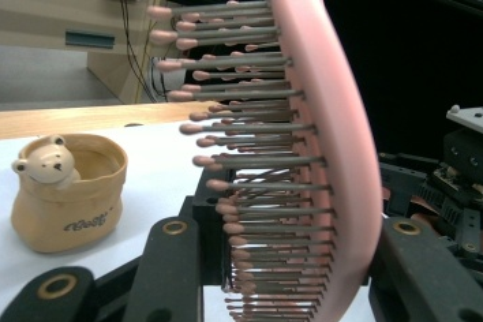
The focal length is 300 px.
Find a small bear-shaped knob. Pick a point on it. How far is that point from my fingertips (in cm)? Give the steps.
Where the fingertips would meet: pixel (268, 183), depth ~ 11.4 cm
Small bear-shaped knob: pixel (47, 165), depth ~ 19.5 cm
Ahead = object depth - fingertip depth = 19.5 - 11.4 = 8.1 cm
Right of the fingertips ~ -13.9 cm
Down from the fingertips ~ -0.6 cm
Distance = sqrt(ahead**2 + right**2 + down**2) = sqrt(8.1**2 + (-13.9)**2 + (-0.6)**2) = 16.1 cm
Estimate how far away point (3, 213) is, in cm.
26.1
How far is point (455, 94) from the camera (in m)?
0.961
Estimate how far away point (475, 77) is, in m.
0.920
